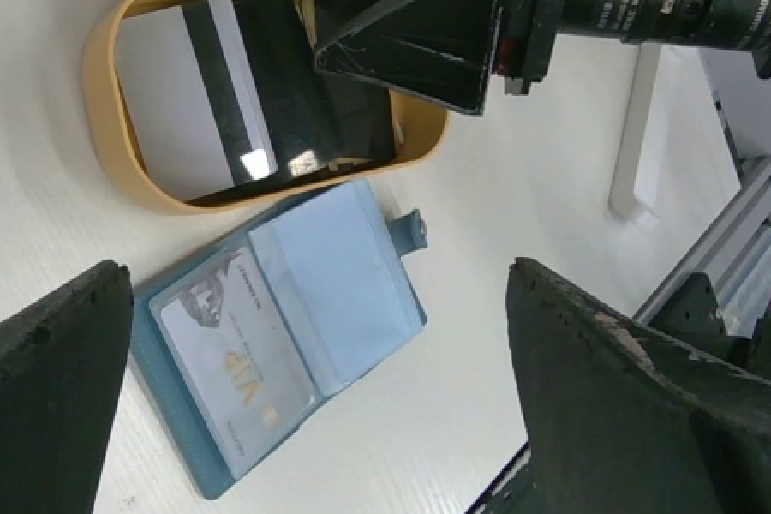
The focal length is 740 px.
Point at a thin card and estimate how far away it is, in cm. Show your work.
Location: (220, 319)
Opposite edges: (197, 272), (277, 443)
Size in pixels = √((277 − 197)² + (443 − 272)²) = 189 px
Real size ≈ 9.4 cm
Distance = focal length × real size ÷ size in pixels = 740 × 9.4 ÷ 189 = 36.8 cm
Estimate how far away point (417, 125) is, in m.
0.42
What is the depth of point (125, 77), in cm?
32.1
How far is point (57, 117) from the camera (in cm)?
31.9
